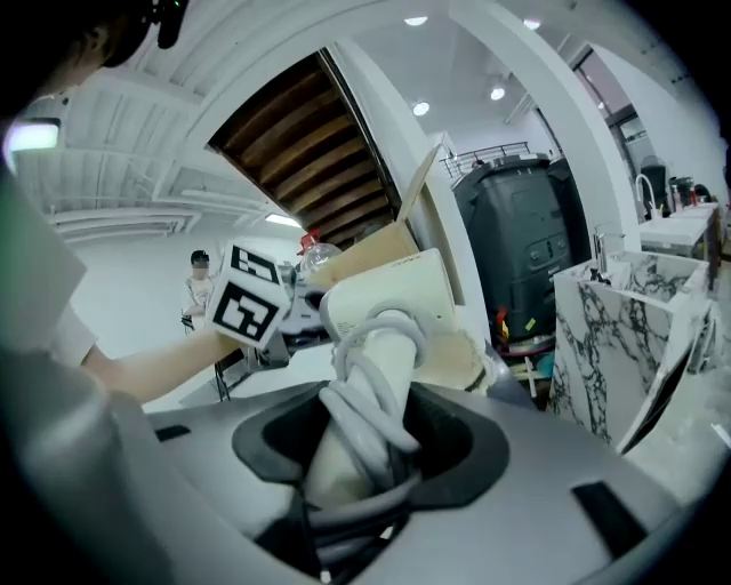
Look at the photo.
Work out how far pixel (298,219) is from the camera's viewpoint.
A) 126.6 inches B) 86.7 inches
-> B) 86.7 inches
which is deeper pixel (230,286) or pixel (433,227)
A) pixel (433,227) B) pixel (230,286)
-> A) pixel (433,227)
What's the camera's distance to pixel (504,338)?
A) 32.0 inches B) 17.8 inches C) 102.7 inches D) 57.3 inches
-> A) 32.0 inches
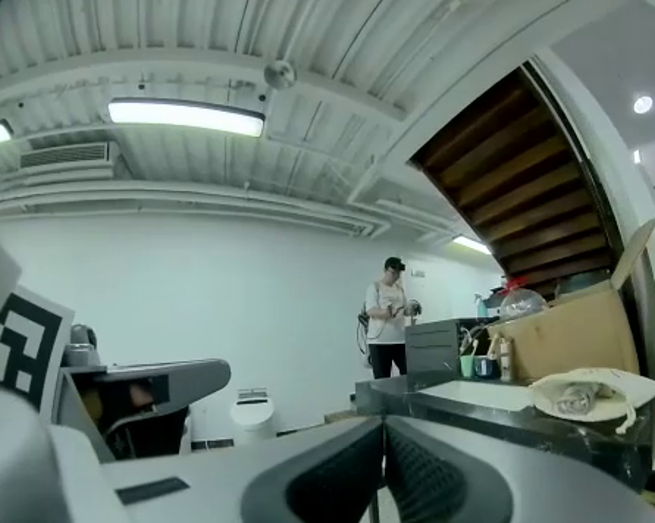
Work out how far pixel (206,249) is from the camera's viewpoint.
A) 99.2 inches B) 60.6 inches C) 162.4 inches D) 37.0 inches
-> A) 99.2 inches
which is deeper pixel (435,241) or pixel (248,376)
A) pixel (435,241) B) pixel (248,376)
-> A) pixel (435,241)
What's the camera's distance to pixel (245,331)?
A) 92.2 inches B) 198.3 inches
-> A) 92.2 inches
